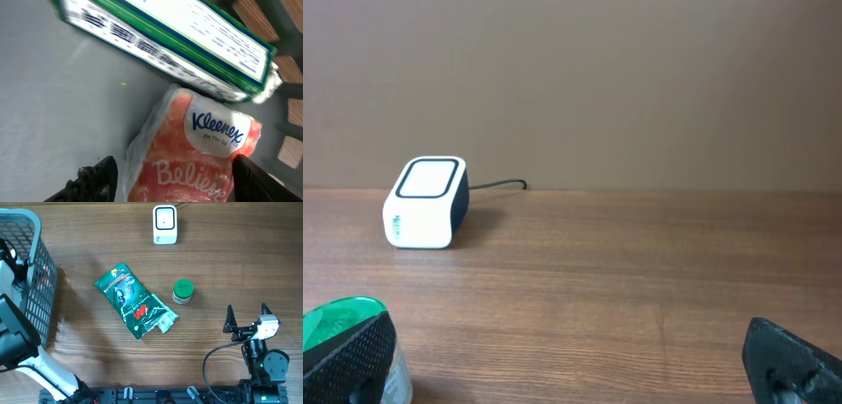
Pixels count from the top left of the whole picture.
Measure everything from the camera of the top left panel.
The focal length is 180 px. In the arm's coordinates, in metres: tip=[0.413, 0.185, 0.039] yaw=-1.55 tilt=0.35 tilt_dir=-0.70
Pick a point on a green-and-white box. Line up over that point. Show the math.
Green-and-white box: at (164, 45)
Where the gripper would land: (175, 165)
Gap right in the image ≈ -0.008 m
Gap up in the image ≈ 0.058 m
Image right, in the arm's axes = (cos(yaw), sin(yaw)) = (cos(-1.55), sin(-1.55)) = (0.021, -1.000)
Image up, in the arm's axes = (-sin(yaw), cos(yaw)) = (1.000, 0.021)
Move = gap right × image right + gap up × image up = -0.008 × (0.021, -1.000) + 0.058 × (1.000, 0.021) = (0.058, 0.009) m
New position = tip + move = (0.413, 0.185) + (0.058, 0.009) = (0.471, 0.194) m
Distance to move = √(0.058² + 0.009²) = 0.059 m
Lined up before the move (within 0.02 m)? 0.059 ≥ 0.02, so no
